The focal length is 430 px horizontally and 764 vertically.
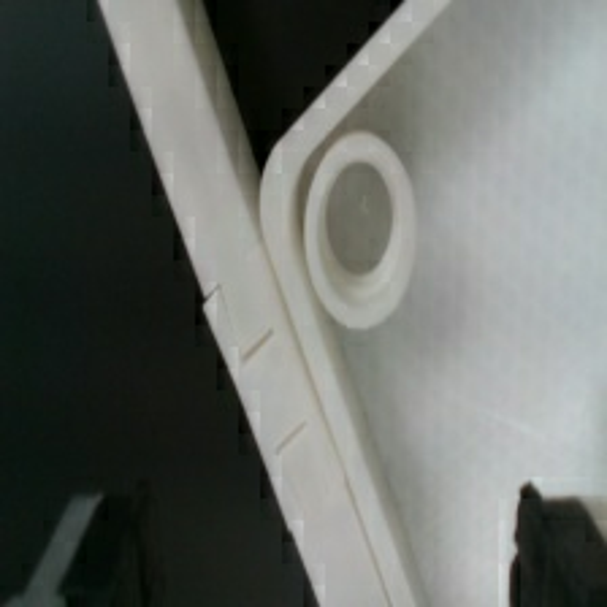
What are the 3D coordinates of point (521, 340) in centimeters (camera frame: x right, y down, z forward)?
(7.6, 0.8, 15.3)

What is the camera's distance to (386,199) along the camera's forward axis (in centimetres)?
15.0

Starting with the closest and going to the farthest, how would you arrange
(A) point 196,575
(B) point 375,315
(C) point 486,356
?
(B) point 375,315 < (C) point 486,356 < (A) point 196,575

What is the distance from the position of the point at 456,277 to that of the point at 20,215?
16.6cm

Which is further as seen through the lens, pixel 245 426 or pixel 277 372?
pixel 245 426

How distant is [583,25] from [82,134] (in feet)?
0.574

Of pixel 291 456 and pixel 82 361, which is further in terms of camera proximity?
pixel 82 361

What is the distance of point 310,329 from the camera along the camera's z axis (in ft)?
0.438

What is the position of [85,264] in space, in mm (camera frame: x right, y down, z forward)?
(-86, -8, 167)

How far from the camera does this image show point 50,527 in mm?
184

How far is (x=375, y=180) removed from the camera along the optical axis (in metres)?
0.149

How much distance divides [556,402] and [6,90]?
0.698ft

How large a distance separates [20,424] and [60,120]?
0.075m

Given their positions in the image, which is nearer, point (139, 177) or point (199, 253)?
point (199, 253)

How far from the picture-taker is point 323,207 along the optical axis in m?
0.132

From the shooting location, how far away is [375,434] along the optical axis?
163 mm

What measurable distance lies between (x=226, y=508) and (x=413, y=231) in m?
0.100

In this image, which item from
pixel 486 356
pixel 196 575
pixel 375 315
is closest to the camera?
pixel 375 315

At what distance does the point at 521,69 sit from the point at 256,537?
0.453 ft

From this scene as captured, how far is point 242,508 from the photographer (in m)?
0.174

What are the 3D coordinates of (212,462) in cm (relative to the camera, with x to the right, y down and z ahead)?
(-3.8, 3.7, 17.3)

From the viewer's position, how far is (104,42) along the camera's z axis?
0.507 ft

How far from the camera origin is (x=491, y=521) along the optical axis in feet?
0.534
